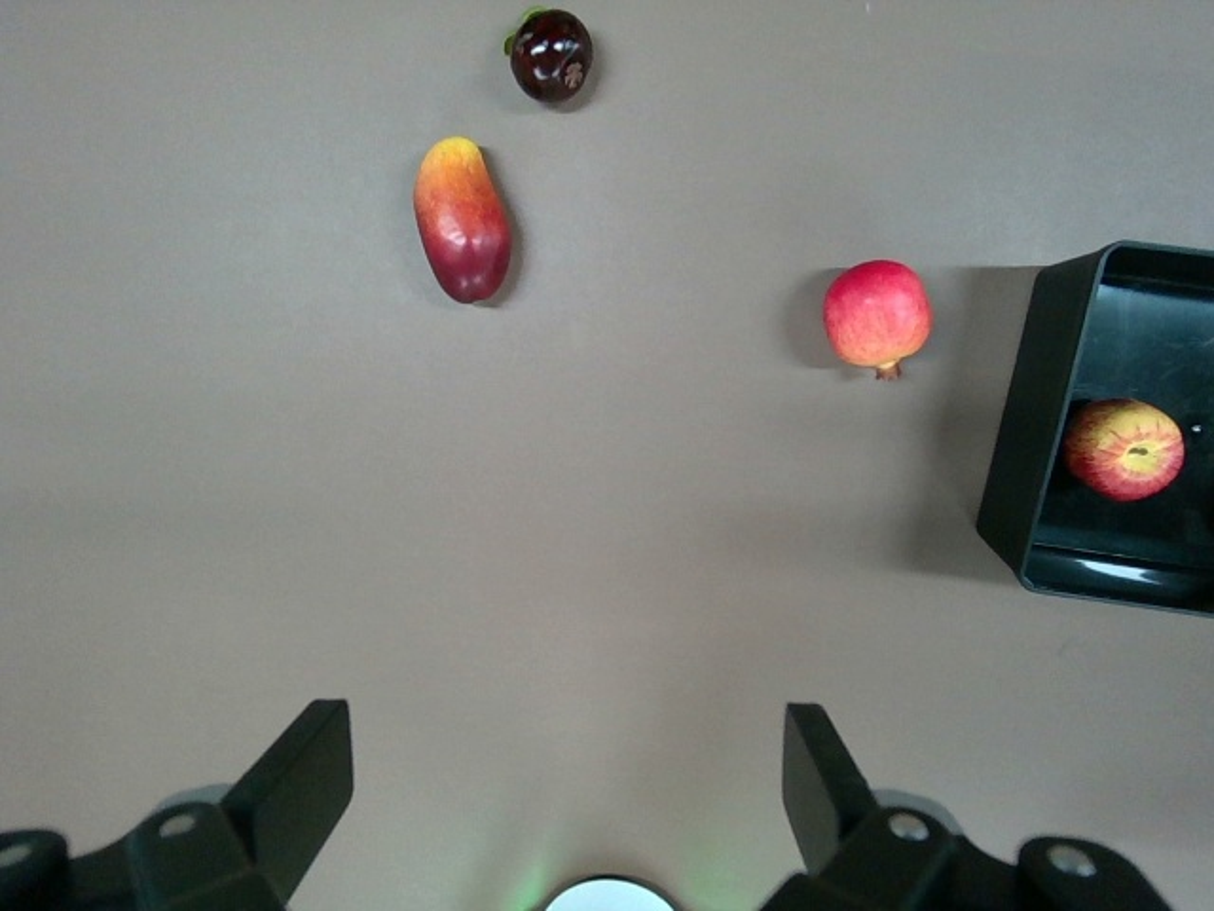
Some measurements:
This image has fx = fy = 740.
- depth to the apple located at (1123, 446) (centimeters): 52.7
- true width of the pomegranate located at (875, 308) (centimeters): 7.7
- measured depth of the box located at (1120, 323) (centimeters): 57.1
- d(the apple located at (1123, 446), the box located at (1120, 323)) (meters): 0.111
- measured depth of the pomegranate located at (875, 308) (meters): 0.515
